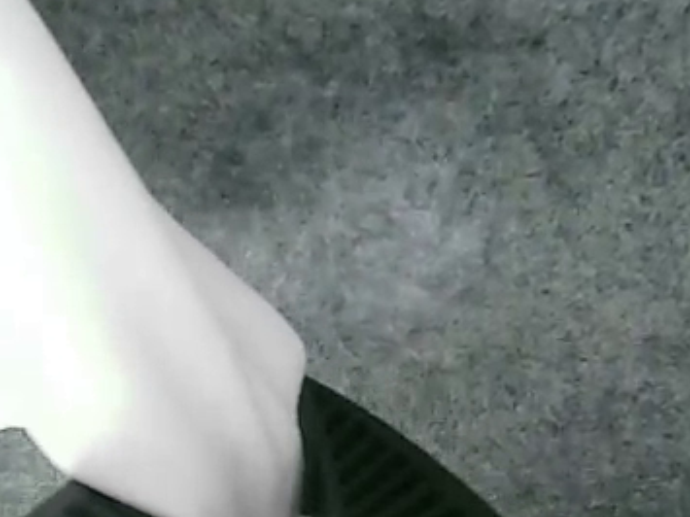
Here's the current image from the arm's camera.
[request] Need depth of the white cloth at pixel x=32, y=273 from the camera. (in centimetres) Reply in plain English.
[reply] The distance between the lens and the white cloth at pixel x=32, y=273 is 10.8 cm.
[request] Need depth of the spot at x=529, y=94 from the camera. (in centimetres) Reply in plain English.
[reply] The distance between the lens and the spot at x=529, y=94 is 16.9 cm.
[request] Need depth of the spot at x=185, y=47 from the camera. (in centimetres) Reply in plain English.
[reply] The distance between the lens and the spot at x=185, y=47 is 16.6 cm.
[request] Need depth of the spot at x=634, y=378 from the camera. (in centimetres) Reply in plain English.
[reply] The distance between the lens and the spot at x=634, y=378 is 19.4 cm.
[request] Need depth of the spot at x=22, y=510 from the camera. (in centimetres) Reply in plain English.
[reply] The distance between the lens and the spot at x=22, y=510 is 21.0 cm.
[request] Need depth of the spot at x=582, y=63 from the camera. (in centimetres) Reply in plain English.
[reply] The distance between the lens and the spot at x=582, y=63 is 16.7 cm.
